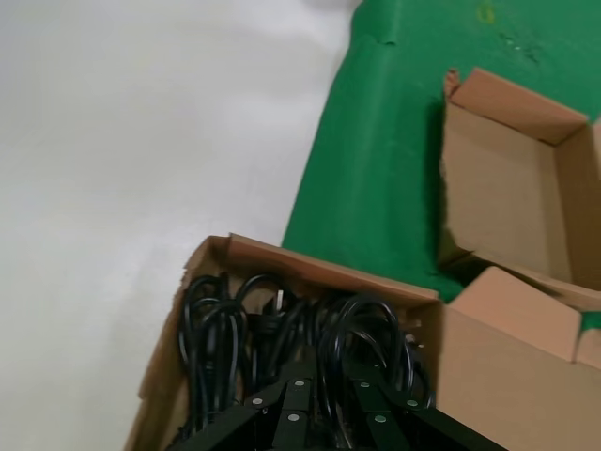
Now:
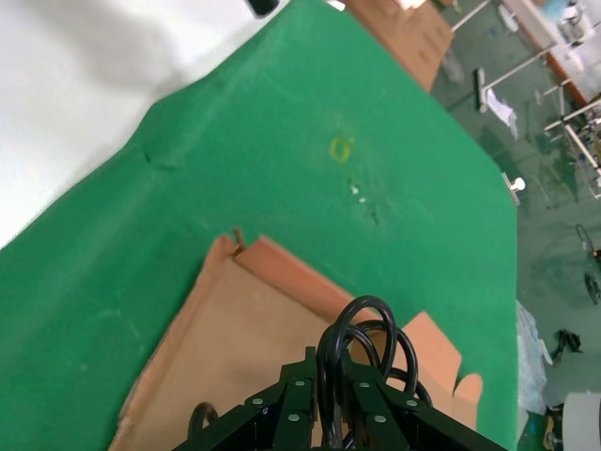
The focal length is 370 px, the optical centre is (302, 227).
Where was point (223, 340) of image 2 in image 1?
[465, 153]
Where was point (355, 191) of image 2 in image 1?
[509, 42]
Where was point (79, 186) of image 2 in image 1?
[341, 73]
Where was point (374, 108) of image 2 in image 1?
out of view
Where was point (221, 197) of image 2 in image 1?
[420, 65]
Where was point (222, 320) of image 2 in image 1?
[459, 141]
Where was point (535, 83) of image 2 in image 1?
out of view
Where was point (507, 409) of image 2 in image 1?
out of view
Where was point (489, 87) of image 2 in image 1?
out of view
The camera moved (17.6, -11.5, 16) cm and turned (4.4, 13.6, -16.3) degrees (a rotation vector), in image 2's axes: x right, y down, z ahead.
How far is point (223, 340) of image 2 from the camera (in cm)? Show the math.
In image 1: (465, 153)
Lens distortion: small
Corrected for the turn = (465, 153) rotated by (-4.4, -13.6, 16.3) degrees = (377, 219)
Disparity in x = 377 - 223 = 154 px
Pixels from centre = 377 - 302 = 75 px
Depth = (focal length * move right - pixels from centre * move ahead) / disparity = (370 * 17.6 - 75 * 16) / 154 = (6512 - 1200) / 154 = 5312 / 154 = 34.5 cm
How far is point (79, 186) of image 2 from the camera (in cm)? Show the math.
In image 1: (341, 73)
Lens distortion: small
Corrected for the turn = (341, 73) rotated by (-4.4, -13.6, 16.3) degrees = (290, 111)
Disparity in x = 290 - 79 = 211 px
Pixels from centre = 290 - 302 = -12 px
Depth = (focal length * move right - pixels from centre * move ahead) / disparity = (370 * 17.6 - (-12) * 16) / 211 = (6512 - (-192)) / 211 = 6704 / 211 = 31.8 cm
